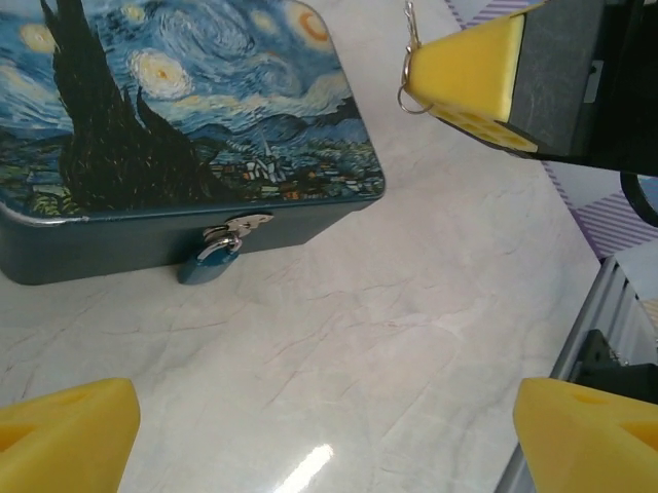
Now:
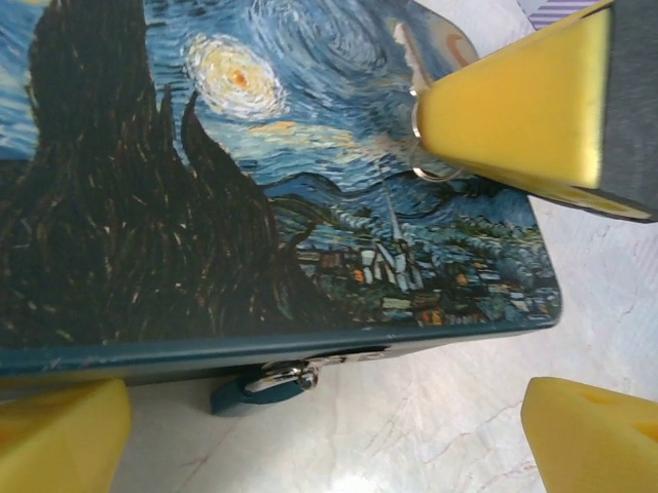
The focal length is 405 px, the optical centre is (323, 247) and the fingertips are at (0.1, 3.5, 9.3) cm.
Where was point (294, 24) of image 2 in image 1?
[189, 31]
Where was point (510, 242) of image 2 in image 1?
[348, 152]
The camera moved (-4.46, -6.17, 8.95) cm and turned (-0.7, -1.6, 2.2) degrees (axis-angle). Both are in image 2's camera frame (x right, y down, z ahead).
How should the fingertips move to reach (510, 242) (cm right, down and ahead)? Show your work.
Same point in image 1: (348, 152)
Lens distortion: small
Corrected for the turn = (348, 152) rotated by (0.7, 1.6, -2.2) degrees = (356, 145)
Shift in x = 356 − 510 = -154 px
Pixels from centre = 356 − 323 = 33 px
Depth = (focal length × move right − pixels from centre × move ahead) / shift = (405 × (-4.46) − 33 × 8.95) / (-154) = (-1806.3 − 295.35) / (-154) = -2101.65 / (-154) = 13.6 cm
Right of the camera = (x − centre x) × depth / focal length = (510 − 323) × 13.6 / 405 = 6.3 cm
Down from the camera = (y − centre y) × depth / focal length = (242 − 247) × 13.6 / 405 = -0.2 cm
From the fingertips = (right, down, depth) − fingertips = (6.3, -0.2, 13.6) − (0.1, 3.5, 9.3) = (6.2, -3.7, 4.3) cm
Would closing now pinch that exact spot? no
